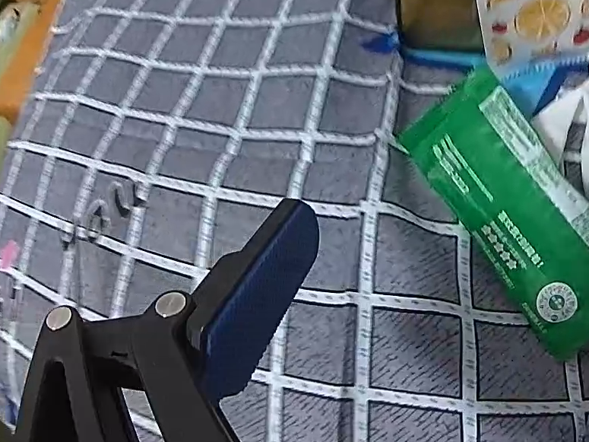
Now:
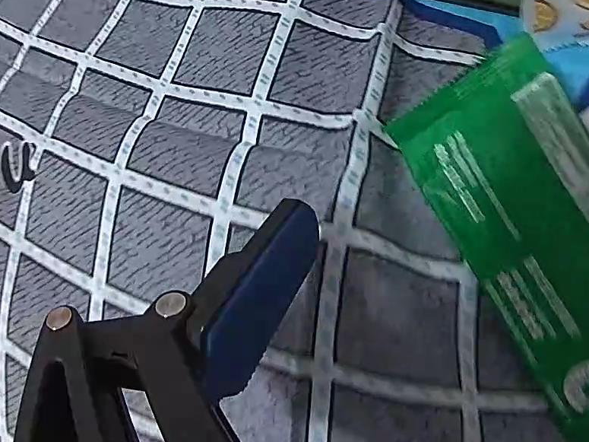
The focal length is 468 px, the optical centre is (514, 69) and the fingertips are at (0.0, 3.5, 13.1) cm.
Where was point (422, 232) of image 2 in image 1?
[428, 205]
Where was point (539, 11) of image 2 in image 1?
[497, 48]
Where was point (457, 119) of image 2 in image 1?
[445, 127]
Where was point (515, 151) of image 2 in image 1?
[484, 142]
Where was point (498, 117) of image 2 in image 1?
[471, 122]
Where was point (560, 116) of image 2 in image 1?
[510, 114]
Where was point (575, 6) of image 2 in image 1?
[522, 41]
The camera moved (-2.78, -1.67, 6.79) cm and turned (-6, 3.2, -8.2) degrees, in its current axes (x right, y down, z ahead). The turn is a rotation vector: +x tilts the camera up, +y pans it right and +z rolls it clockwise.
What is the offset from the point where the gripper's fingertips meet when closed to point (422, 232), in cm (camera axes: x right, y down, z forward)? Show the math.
Same point in image 1: (428, 205)
Lens distortion: small
Corrected for the turn = (428, 205) rotated by (6, -3.2, 8.2) degrees = (388, 140)
Shift in y = 140 − 232 = -92 px
Pixels from centre = 140 − 69 = 71 px
Depth = (focal length × move down − pixels from centre × move ahead) ÷ shift = (468 × (-1.67) − 71 × 6.79) ÷ (-92) = (-781.56 − 482.09) ÷ (-92) = -1263.65 ÷ (-92) = 13.7 cm
Right of the camera ≈ -2.9 cm
Down from the camera ≈ 5.0 cm
Offset = (right, down, depth) − fingertips = (-2.9, 5.0, 13.7) − (0.0, 3.5, 13.1) = (-2.9, 1.5, 0.6) cm
Between the fingers? maybe
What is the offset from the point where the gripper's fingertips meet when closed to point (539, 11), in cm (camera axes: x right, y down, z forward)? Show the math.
Same point in image 1: (497, 48)
Lens distortion: small
Corrected for the turn = (497, 48) rotated by (6, -3.2, 8.2) degrees = (477, -6)
Shift in x = 477 − 539 = -62 px
Pixels from centre = 477 − 514 = -37 px
Depth = (focal length × move right − pixels from centre × move ahead) ÷ shift = (468 × (-2.78) − (-37) × 6.79) ÷ (-62) = (-1301.04 − (-251.23)) ÷ (-62) = -1049.81 ÷ (-62) = 16.9 cm
Right of the camera = (x − centre x) × depth ÷ focal length = (539 − 514) × 16.9 ÷ 468 = 0.9 cm
Down from the camera = (y − centre y) × depth ÷ focal length = (11 − 69) × 16.9 ÷ 468 = -2.1 cm
Offset = (right, down, depth) − fingertips = (0.9, -2.1, 16.9) − (0.0, 3.5, 13.1) = (0.9, -5.6, 3.8) cm
Between the fingers? no
